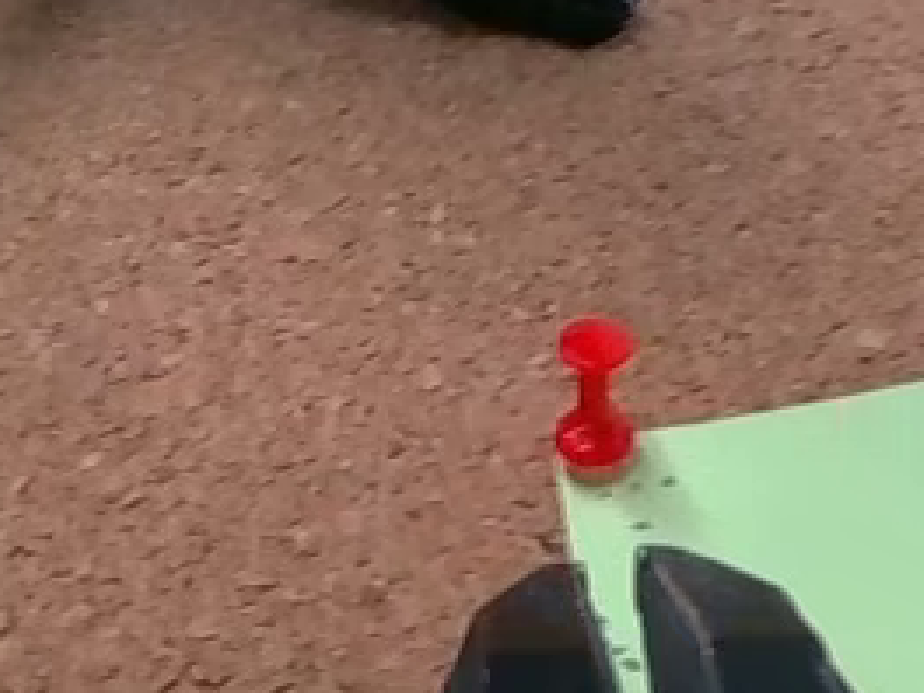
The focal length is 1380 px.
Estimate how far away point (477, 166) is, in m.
0.164
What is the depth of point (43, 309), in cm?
15.0
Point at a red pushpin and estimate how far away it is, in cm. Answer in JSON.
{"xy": [596, 344], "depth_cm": 12.3}
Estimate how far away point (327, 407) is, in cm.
13.8
